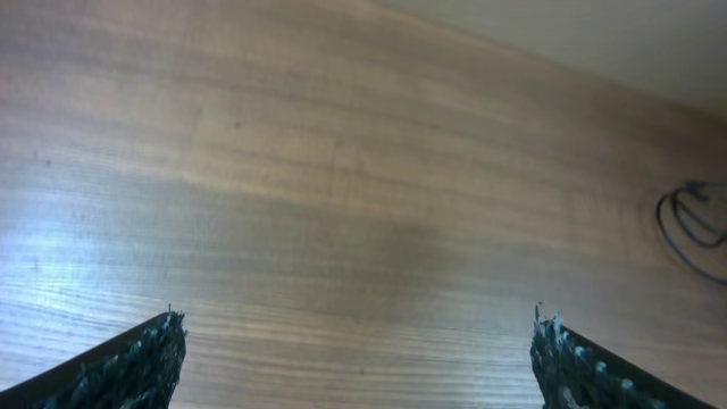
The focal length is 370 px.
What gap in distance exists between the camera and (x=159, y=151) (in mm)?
393

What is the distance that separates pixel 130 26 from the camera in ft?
1.446

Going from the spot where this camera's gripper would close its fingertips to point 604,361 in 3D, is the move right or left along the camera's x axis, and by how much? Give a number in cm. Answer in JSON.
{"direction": "right", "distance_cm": 4.7}

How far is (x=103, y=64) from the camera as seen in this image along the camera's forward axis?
0.412 m

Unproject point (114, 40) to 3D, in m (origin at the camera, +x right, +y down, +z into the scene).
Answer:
(-0.293, -0.193, 0.427)

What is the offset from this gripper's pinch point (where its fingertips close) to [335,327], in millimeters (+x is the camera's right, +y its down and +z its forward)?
(-29, 93, 285)

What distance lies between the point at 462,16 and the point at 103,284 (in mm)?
639

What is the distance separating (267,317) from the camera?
1.192ft

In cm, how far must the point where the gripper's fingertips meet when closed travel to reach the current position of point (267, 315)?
29.5

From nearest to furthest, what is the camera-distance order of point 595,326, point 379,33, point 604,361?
1. point 604,361
2. point 595,326
3. point 379,33

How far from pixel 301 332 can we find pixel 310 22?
17.04 inches

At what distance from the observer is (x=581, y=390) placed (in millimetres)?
77

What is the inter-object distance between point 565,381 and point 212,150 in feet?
1.337

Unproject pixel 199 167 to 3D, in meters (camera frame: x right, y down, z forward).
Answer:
(-0.180, -0.041, 0.400)

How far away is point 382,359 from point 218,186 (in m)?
0.253

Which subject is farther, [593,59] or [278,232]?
[593,59]

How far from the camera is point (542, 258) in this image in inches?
19.88

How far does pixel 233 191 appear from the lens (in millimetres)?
402

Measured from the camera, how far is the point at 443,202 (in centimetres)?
48.7

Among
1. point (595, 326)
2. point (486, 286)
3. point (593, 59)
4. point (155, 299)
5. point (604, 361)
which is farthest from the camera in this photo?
point (593, 59)

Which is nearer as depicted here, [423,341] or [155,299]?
[155,299]

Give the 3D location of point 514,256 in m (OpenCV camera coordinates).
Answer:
(0.200, 0.068, 0.491)

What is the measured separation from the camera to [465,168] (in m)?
0.523

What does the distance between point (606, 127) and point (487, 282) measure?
0.433m

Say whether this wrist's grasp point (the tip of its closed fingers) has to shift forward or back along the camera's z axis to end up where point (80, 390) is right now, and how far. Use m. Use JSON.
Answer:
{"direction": "back", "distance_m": 0.034}

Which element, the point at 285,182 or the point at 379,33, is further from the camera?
the point at 379,33

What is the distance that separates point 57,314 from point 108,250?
6.3 centimetres
